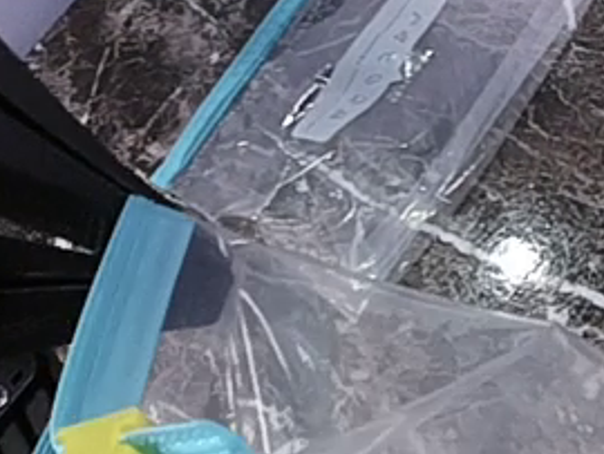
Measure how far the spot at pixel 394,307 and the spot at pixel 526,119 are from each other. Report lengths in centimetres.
11 cm.
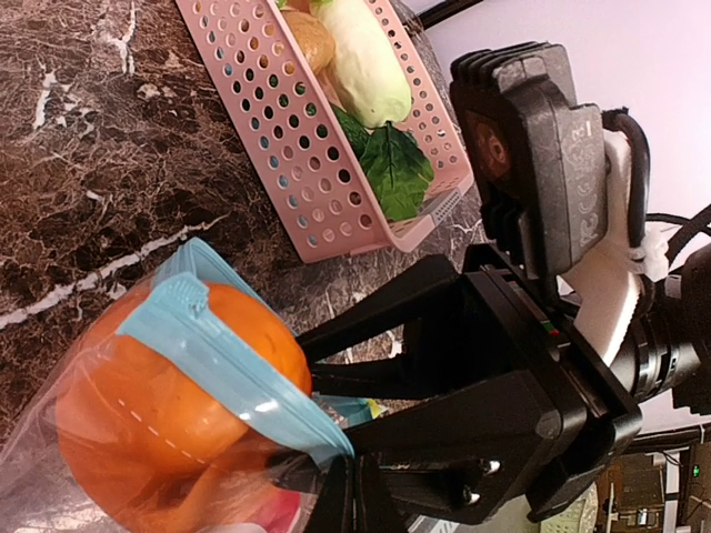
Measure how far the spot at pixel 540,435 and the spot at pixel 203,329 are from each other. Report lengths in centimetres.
8 cm.
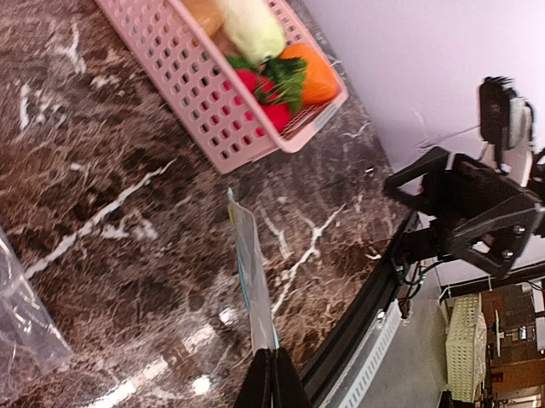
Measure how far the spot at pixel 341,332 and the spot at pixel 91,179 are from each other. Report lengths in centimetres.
32 cm.
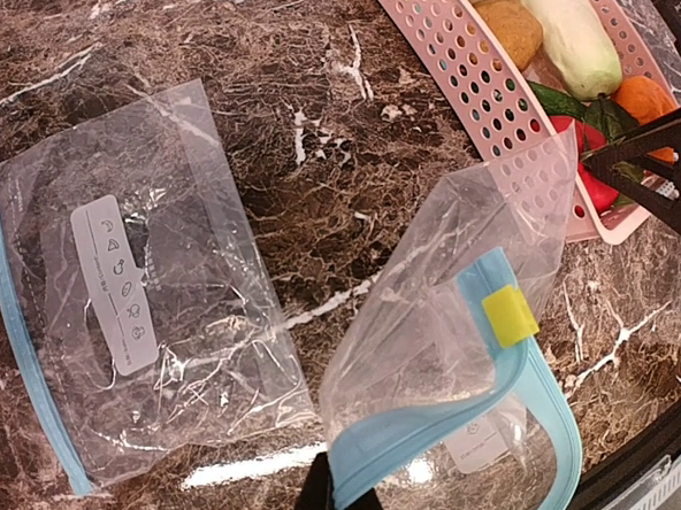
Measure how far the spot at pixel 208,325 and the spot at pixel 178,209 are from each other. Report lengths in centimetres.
7 cm.
